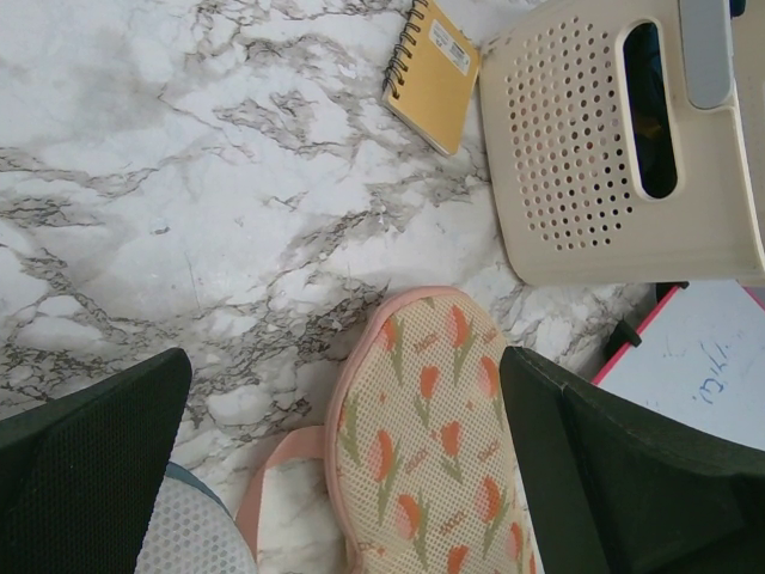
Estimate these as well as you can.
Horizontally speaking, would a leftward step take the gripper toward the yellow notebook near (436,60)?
No
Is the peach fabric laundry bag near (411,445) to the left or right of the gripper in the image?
right
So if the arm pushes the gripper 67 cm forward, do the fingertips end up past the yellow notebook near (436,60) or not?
Yes
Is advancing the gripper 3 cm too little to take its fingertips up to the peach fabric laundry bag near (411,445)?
Yes
